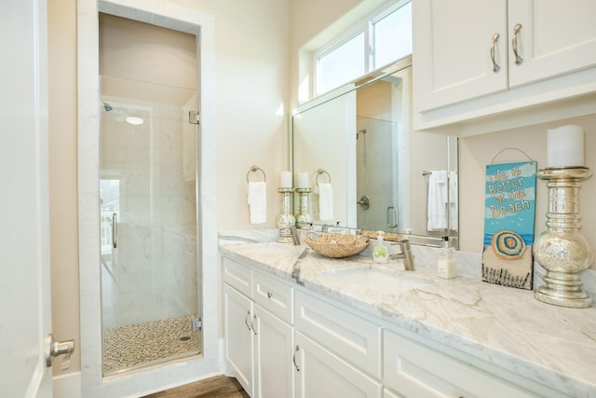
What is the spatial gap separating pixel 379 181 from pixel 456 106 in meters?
0.77

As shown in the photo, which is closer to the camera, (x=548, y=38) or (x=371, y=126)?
(x=548, y=38)

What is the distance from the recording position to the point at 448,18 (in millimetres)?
1167

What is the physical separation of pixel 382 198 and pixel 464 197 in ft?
1.64

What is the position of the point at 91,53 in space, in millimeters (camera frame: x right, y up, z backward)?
(-1236, 870, -1961)

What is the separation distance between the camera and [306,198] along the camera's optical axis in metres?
2.56

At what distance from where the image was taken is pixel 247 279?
6.33 ft

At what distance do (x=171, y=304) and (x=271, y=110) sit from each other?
1.78 m

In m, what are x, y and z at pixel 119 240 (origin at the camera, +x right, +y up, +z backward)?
(-1.35, -0.32, -2.48)

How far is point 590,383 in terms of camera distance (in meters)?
0.59

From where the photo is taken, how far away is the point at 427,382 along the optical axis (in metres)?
0.88

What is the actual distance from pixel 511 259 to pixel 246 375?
1.56 meters

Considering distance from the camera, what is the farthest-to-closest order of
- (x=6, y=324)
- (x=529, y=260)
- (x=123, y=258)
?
(x=123, y=258), (x=529, y=260), (x=6, y=324)

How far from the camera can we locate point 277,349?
1.58 meters

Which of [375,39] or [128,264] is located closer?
[375,39]

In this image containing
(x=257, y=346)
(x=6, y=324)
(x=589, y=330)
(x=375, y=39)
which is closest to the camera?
(x=6, y=324)

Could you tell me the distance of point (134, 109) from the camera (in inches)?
99.2

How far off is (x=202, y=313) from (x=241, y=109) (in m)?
1.52

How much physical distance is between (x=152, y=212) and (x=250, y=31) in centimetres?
163

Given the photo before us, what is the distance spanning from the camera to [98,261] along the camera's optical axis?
6.58 ft

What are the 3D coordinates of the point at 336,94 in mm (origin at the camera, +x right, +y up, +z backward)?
(267, 721, -2262)

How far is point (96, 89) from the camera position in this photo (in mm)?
1979

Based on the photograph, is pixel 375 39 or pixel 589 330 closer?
pixel 589 330
